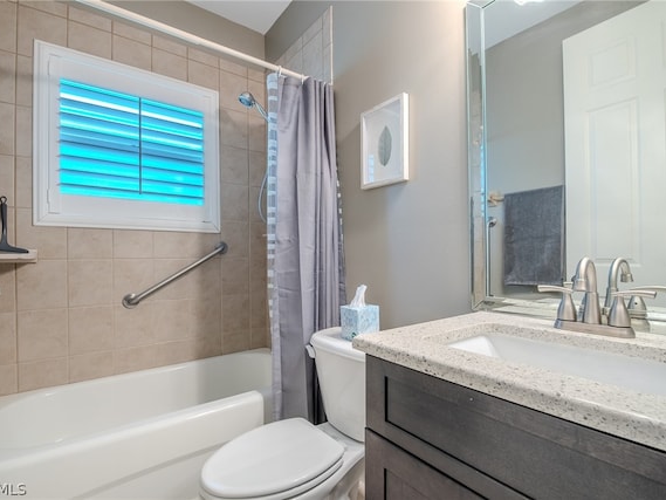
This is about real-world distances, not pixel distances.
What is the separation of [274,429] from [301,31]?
2.12m

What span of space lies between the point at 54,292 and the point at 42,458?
0.89m

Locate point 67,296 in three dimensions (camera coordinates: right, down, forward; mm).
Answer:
(-1357, 239, 1586)

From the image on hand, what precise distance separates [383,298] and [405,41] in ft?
3.51

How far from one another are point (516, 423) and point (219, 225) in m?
1.91

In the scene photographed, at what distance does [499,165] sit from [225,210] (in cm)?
160

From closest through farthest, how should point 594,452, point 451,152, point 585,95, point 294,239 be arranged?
point 594,452
point 585,95
point 451,152
point 294,239

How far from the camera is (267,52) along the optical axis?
230 cm

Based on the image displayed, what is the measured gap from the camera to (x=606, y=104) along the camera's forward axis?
34.0 inches

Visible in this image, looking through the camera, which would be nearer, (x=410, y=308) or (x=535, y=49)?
(x=535, y=49)

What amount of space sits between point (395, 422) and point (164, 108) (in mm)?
2040

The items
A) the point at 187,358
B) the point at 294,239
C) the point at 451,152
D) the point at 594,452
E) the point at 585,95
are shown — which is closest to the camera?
the point at 594,452

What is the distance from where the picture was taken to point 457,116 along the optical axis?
46.2 inches

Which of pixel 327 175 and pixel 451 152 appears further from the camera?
pixel 327 175

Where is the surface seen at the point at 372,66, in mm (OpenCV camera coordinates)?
(178, -841, 1495)

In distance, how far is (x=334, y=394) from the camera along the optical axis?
1.18 m

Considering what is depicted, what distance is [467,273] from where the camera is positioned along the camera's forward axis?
1143 millimetres

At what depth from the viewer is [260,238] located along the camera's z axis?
7.31ft

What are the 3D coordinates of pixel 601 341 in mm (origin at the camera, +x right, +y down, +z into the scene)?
(566, 194, 718)

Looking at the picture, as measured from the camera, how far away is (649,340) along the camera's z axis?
71 cm

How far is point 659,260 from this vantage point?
79 centimetres

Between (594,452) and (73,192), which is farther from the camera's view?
(73,192)

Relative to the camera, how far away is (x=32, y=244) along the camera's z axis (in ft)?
4.95
